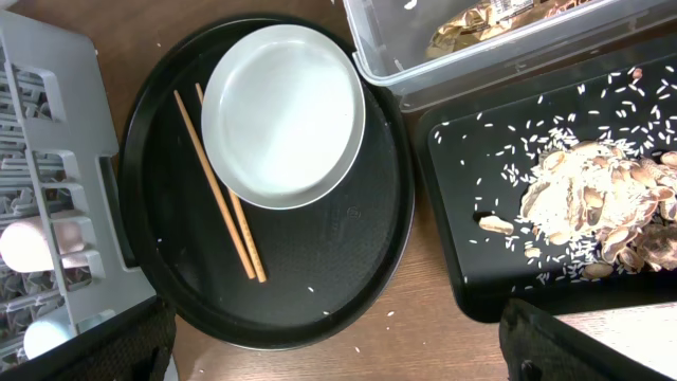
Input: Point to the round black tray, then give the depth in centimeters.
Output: 339,276, 36.2 cm
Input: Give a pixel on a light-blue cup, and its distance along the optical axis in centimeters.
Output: 42,334, 35.7 cm
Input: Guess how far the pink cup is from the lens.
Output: 36.3 cm
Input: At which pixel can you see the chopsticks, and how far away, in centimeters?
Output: 222,196, 40.0 cm
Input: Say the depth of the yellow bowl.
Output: This image doesn't seem to have a yellow bowl in it.
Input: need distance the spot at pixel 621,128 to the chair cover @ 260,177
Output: No chair cover in view, so I can't say.
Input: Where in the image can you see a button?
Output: I don't see a button.
